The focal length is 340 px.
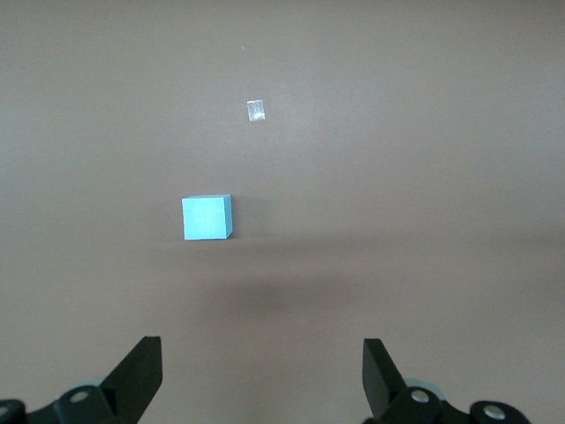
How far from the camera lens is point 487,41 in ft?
1.651

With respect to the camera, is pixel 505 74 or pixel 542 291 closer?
pixel 505 74

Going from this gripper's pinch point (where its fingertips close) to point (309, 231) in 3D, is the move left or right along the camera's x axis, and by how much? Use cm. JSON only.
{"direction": "right", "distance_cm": 4.9}

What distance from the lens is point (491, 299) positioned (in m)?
0.566

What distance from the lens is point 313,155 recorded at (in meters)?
0.529

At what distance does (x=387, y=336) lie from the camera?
576 mm

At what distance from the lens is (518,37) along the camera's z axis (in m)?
0.503

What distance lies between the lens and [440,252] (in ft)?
1.816

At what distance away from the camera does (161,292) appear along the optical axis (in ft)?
1.851

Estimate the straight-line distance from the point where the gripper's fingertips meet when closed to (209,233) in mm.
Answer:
338

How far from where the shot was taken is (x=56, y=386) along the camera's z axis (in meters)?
0.589

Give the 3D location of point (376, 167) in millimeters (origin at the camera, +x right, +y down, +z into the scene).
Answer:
(142, -75, 532)

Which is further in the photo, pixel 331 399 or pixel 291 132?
pixel 331 399

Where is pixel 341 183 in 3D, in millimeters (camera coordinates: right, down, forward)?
(87, -51, 536)

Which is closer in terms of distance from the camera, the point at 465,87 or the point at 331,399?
the point at 465,87

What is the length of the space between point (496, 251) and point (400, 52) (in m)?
0.351

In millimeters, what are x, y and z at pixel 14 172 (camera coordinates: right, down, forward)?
(-425, -68, 532)

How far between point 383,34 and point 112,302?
601 mm

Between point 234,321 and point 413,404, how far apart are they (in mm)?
502

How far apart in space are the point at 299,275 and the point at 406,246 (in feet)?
0.587

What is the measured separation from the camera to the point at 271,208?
1.779 feet

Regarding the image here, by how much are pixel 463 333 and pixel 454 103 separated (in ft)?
1.235

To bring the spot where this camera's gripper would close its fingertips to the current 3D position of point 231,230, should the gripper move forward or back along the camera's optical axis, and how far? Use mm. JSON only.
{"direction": "forward", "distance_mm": 366}

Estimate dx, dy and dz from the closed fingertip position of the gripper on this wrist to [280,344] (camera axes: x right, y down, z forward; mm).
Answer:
(2, 156, 414)

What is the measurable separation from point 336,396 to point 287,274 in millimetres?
237
